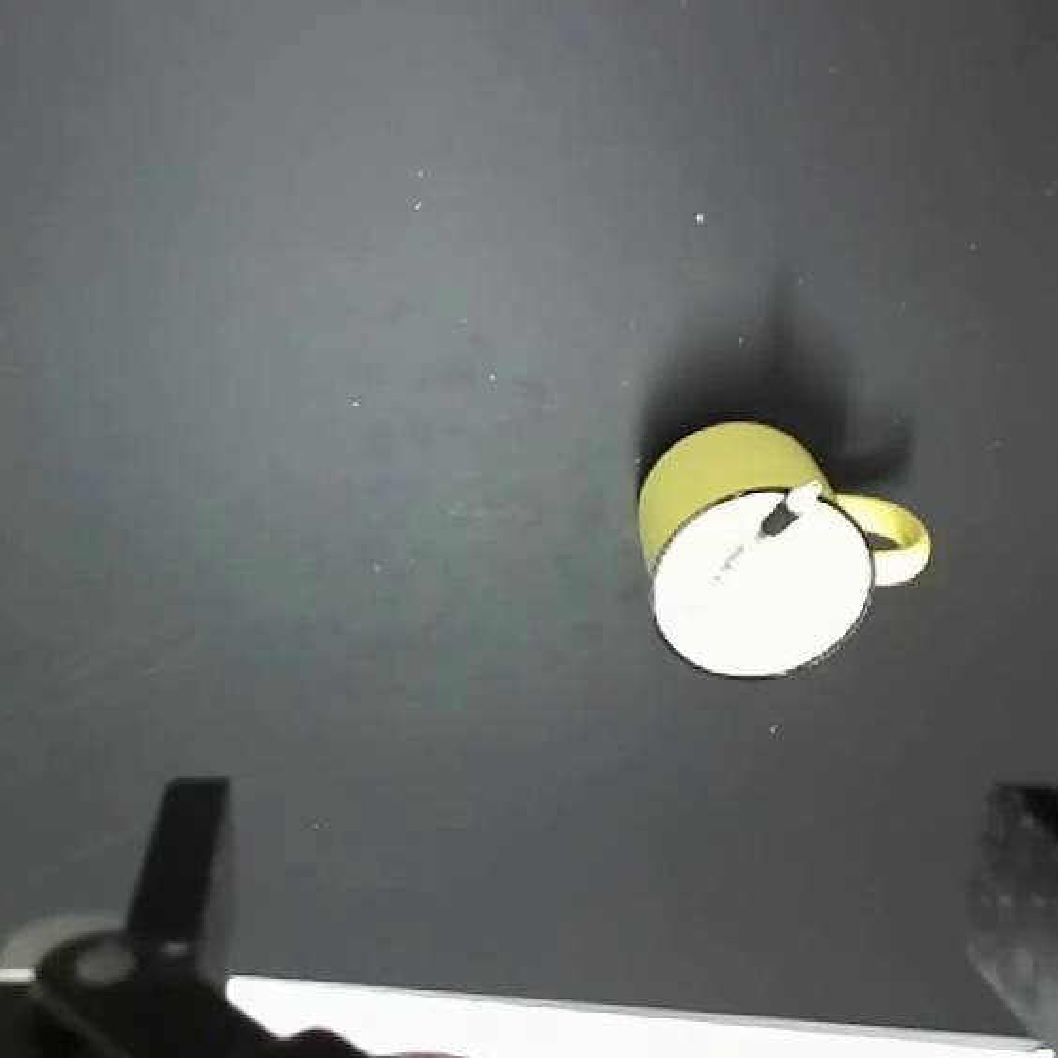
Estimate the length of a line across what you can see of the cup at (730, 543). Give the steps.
Real size ≈ 11.2 cm
Endpoints: (642, 488), (857, 623)
Size in pixels = √((857 - 642)² + (623 - 488)²) = 254 px
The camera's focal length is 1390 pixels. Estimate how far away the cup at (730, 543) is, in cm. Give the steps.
Depth = focal length × real size / size in pixels = 1390 × 11.2 / 254 = 61.3 cm
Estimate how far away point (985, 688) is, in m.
0.73
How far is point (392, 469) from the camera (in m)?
0.67
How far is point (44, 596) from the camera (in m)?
0.72
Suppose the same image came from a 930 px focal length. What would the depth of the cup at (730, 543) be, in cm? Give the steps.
Depth = focal length × real size / size in pixels = 930 × 11.2 / 254 = 41.0 cm
